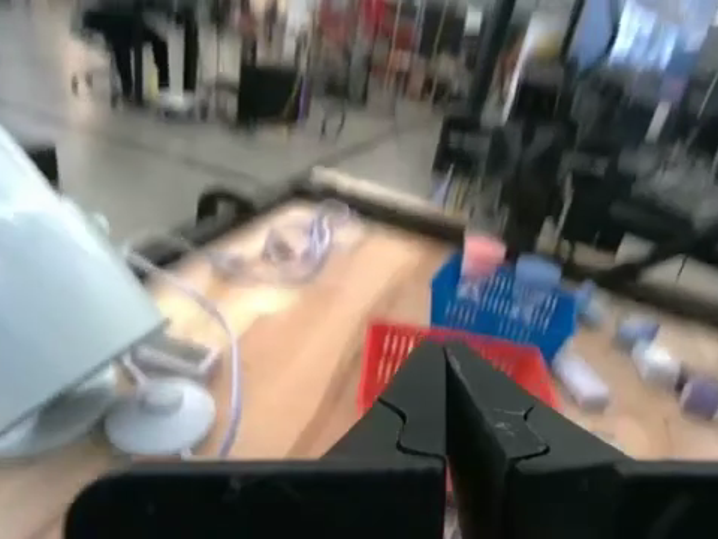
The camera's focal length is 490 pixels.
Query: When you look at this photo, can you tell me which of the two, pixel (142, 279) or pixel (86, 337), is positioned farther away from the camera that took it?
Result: pixel (142, 279)
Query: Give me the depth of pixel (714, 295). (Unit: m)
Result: 0.722m
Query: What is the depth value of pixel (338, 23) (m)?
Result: 4.708m
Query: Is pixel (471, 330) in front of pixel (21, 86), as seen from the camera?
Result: yes
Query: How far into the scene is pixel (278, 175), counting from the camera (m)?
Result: 3.445m
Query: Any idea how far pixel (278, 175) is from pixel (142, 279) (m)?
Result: 3.026m
